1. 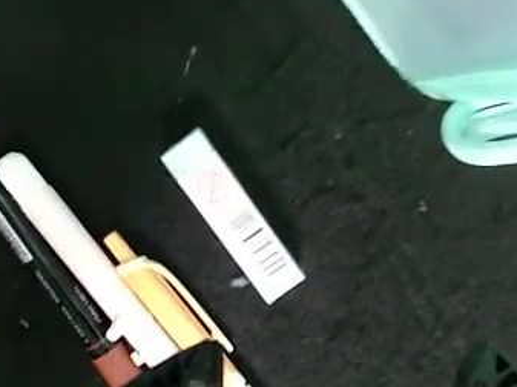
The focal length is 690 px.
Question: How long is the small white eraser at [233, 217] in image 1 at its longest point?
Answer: It's 65 millimeters long.

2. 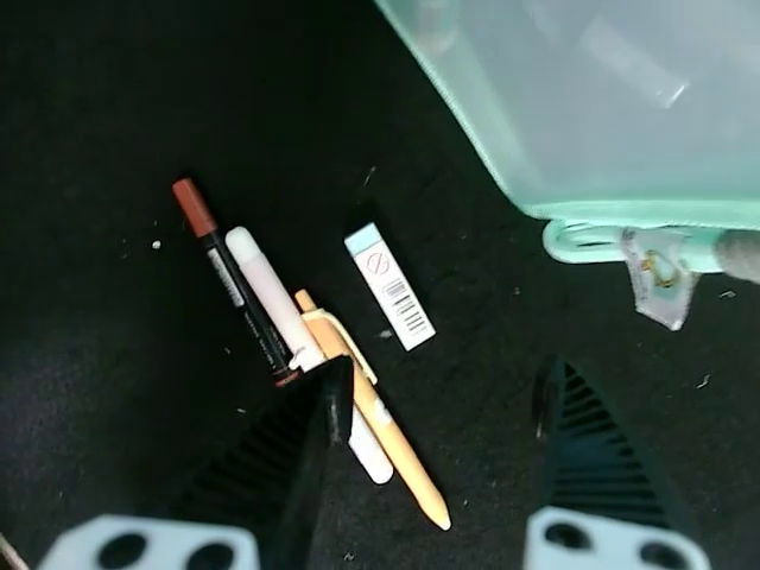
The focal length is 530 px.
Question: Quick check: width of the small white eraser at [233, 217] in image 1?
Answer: 17 millimeters or so.

